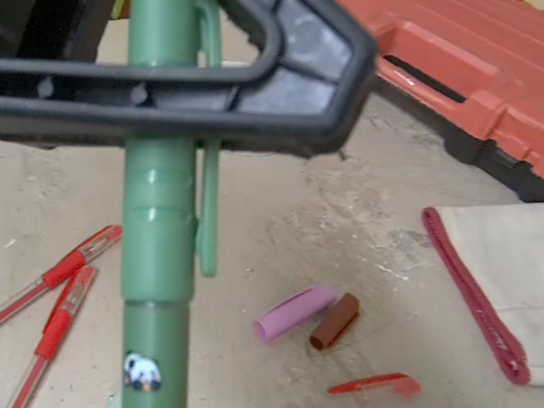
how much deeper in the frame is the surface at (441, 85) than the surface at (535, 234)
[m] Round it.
It's 0.07 metres deeper.

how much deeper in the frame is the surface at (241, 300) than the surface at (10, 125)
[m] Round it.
It's 0.26 metres deeper.

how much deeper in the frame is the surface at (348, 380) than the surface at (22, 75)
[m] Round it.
It's 0.24 metres deeper.

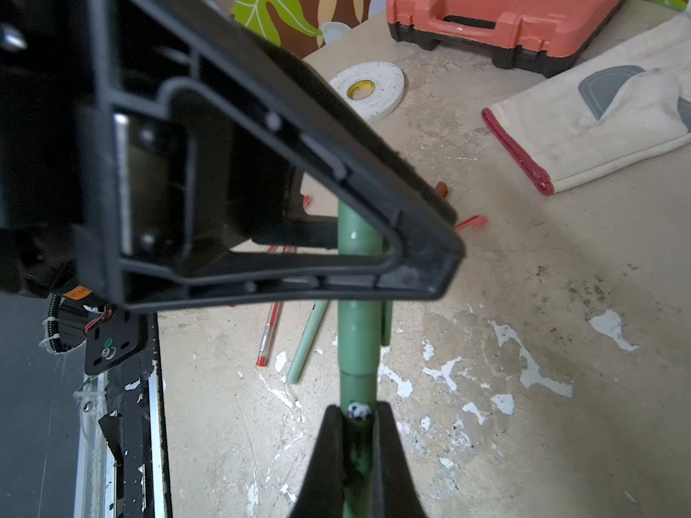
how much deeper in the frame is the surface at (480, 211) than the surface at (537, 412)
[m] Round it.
It's 0.08 metres deeper.

